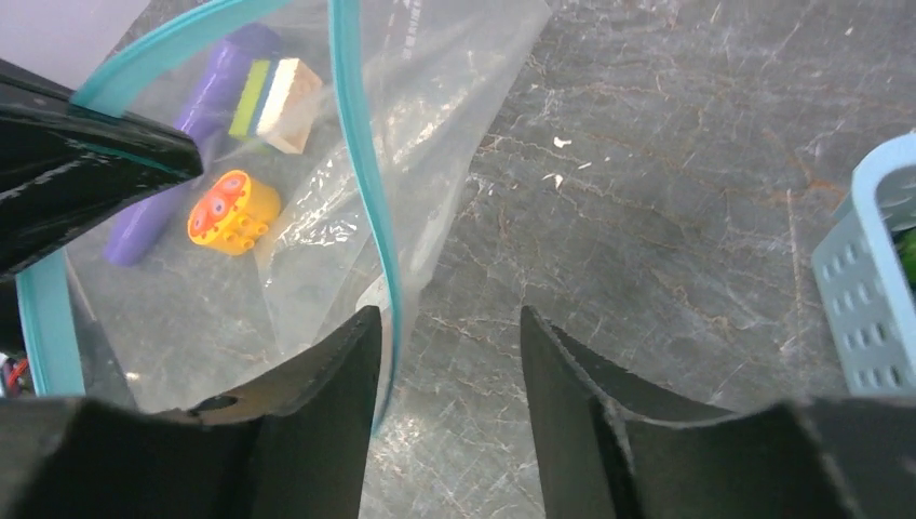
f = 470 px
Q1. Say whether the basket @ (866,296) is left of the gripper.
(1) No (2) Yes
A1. (1) No

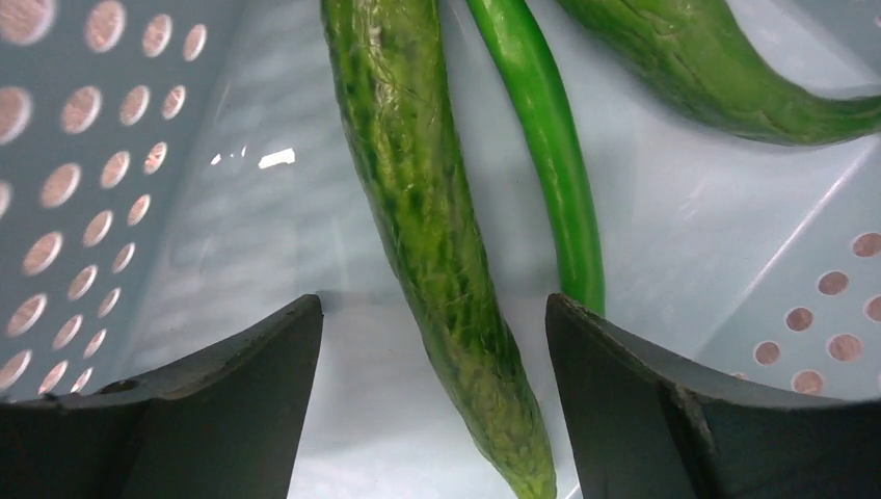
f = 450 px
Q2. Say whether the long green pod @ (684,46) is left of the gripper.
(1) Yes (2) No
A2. (2) No

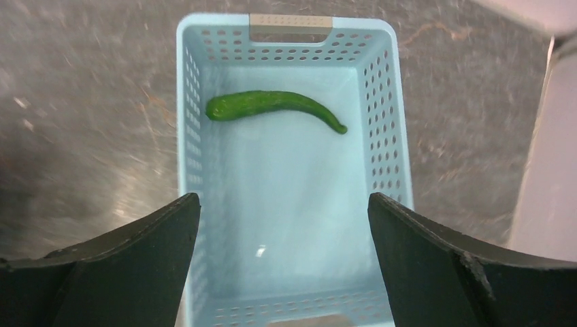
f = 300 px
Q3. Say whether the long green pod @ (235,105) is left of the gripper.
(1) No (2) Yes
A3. (2) Yes

